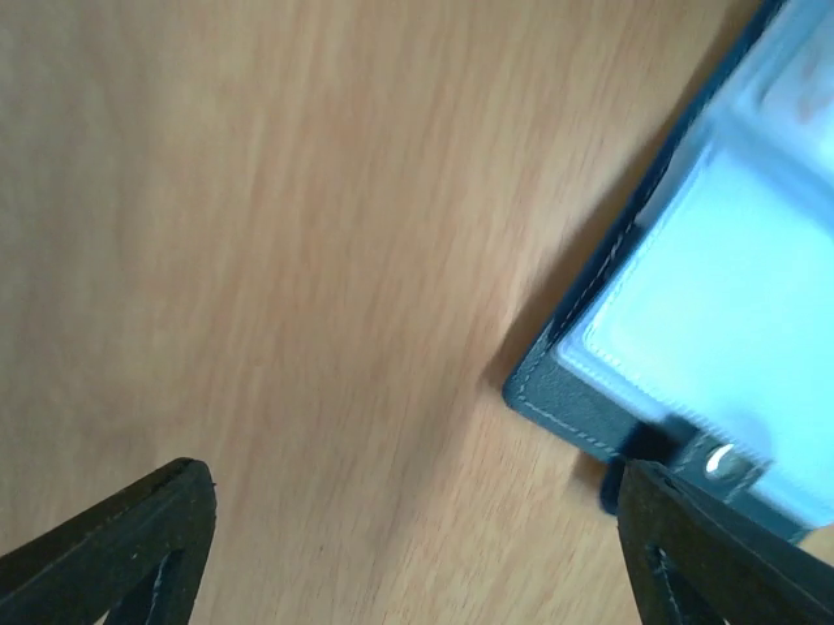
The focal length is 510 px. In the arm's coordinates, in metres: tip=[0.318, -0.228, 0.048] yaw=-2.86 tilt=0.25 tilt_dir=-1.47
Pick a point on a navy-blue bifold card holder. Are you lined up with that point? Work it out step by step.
Navy-blue bifold card holder: at (684, 354)
Going straight down, the gripper lands at: (410, 405)
Error right in the image ≈ 0.065 m
Error up in the image ≈ 0.019 m
Image right, in the arm's axes = (cos(yaw), sin(yaw)) = (cos(-2.86), sin(-2.86)) = (-0.961, -0.278)
Image up, in the arm's axes = (-sin(yaw), cos(yaw)) = (0.278, -0.961)
Move = error right · image right + error up · image up = 0.065 · (-0.961, -0.278) + 0.019 · (0.278, -0.961) = (-0.057, -0.036) m
Goal = tip + move = (0.318, -0.228) + (-0.057, -0.036) = (0.261, -0.264) m
Length of the move = √((-0.057)² + (-0.036)²) = 0.067 m
Lined up (within 0.02 m)? 0.067 ≥ 0.02, so no
